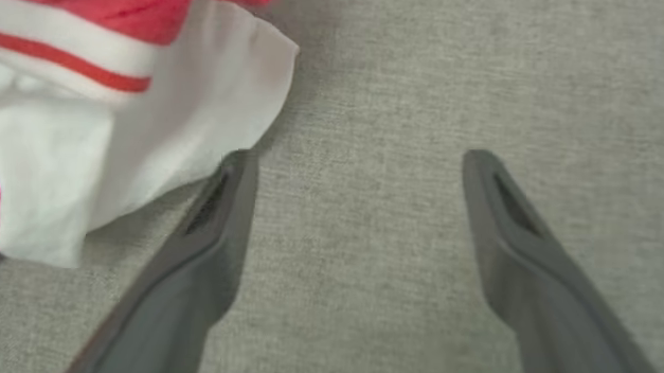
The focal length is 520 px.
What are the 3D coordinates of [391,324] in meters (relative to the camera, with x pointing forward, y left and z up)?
(0.158, -0.018, -0.041)

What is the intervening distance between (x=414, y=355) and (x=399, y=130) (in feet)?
0.23

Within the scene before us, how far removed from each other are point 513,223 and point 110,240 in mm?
134

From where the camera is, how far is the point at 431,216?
163 millimetres

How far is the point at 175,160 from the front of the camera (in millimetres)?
156

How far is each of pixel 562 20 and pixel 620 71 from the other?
26 millimetres

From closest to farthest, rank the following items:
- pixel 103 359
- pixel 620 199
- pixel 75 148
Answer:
pixel 103 359
pixel 75 148
pixel 620 199

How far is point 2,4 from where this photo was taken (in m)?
0.10

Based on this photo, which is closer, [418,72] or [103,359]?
[103,359]

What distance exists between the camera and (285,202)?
0.17m

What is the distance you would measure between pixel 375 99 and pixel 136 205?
0.08 m

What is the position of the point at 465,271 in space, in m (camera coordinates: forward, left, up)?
(0.159, -0.041, -0.026)

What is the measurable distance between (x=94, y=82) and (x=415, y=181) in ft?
0.32

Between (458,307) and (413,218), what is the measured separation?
0.03m

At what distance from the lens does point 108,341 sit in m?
0.07

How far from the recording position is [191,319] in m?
0.08

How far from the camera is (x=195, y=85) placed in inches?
5.97

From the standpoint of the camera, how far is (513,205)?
0.302ft

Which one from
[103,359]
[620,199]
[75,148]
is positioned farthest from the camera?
[620,199]

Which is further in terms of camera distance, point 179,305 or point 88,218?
point 88,218

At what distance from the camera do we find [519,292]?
0.272 ft

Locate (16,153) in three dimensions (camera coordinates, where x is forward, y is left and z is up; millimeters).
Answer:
(133, 79, 9)

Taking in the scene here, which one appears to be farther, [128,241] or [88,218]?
[128,241]
